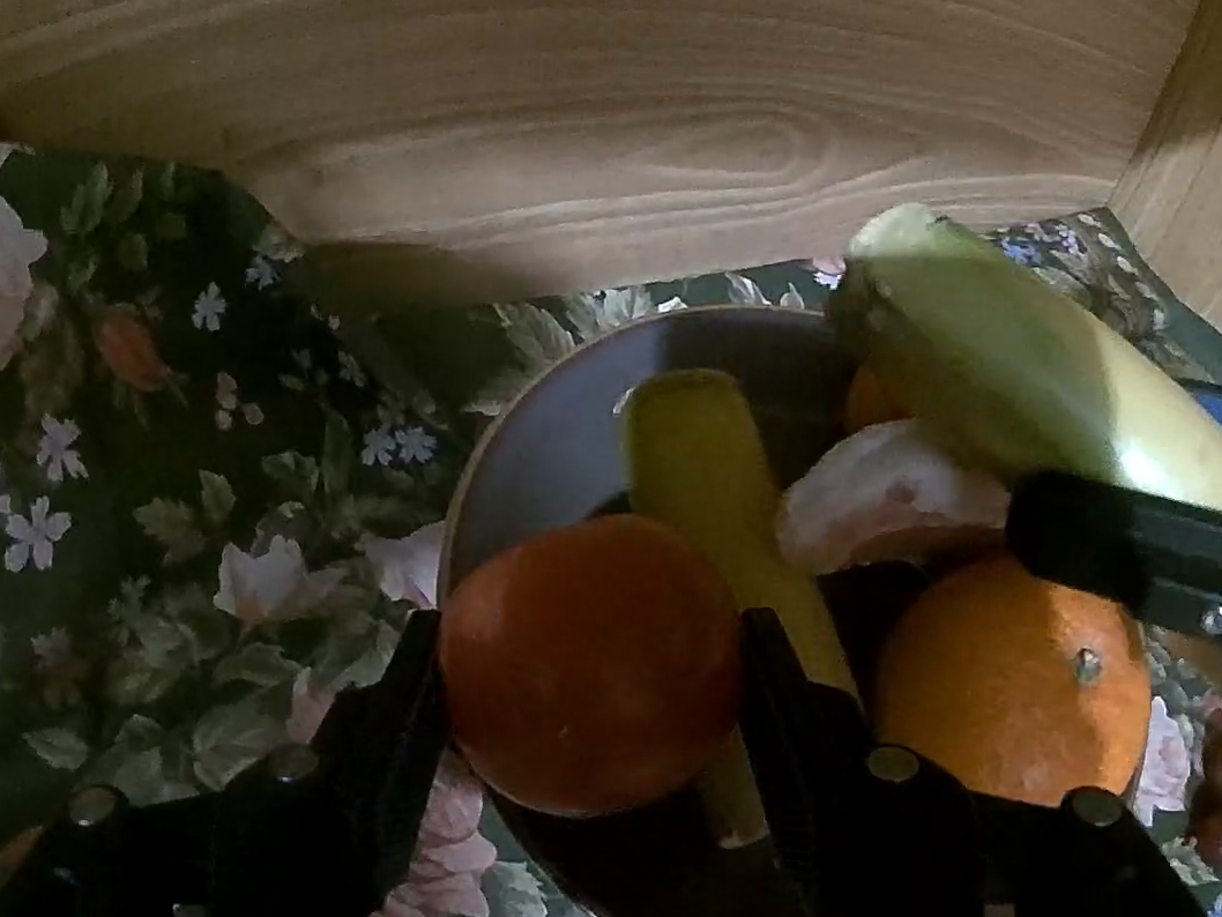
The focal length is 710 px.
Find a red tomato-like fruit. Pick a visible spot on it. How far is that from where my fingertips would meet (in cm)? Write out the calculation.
Where the fingertips would meet: at (589, 639), depth ≈ 13.1 cm
Red tomato-like fruit: at (587, 653), depth ≈ 9.2 cm
Forward = object depth - fingertip depth = 9.2 - 13.1 = -3.9 cm
Right of the fingertips ≈ 0.0 cm
Down from the fingertips ≈ -0.8 cm
Distance = √(forward² + right² + down²) = √((-3.9)² + 0.0² + (-0.8)²) = 4.0 cm
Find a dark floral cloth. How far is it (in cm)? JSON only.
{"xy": [49, 491], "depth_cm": 10.9}
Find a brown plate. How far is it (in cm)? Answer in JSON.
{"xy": [715, 914], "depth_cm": 12.0}
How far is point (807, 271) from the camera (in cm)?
28.1
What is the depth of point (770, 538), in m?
0.146
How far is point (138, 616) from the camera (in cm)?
14.3
